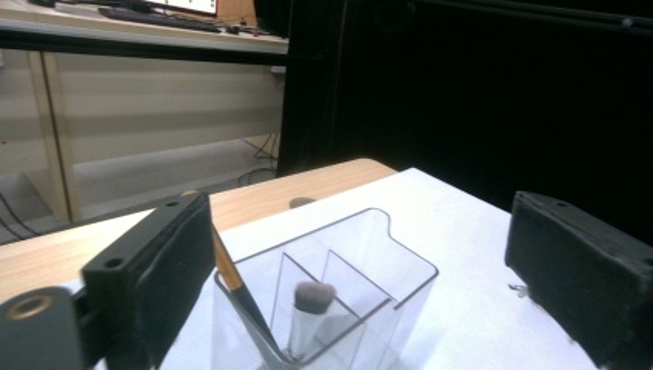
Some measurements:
Is the spot at pixel column 433, row 185 less than 40 cm from the camera?
A) Yes B) No
B
Along the viewing direction, how far away is the spot at pixel column 271, row 153?
A) 327 cm B) 209 cm
B
Could you estimate how far the spot at pixel column 22, row 102 is from the camera?
A) 102 cm B) 182 cm
A
Depth to the spot at pixel column 276, row 281, please.
A) 18 cm B) 30 cm
A
